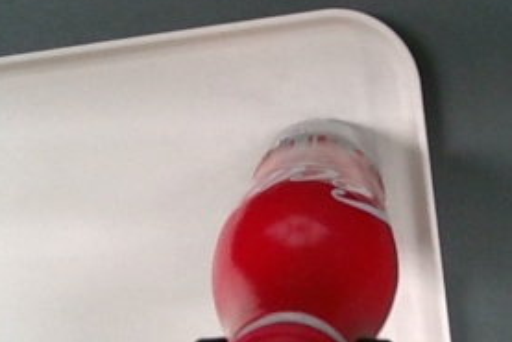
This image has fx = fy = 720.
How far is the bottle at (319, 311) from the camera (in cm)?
17.4
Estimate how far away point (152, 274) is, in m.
0.314
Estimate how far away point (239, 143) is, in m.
0.302
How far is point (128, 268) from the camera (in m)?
0.315
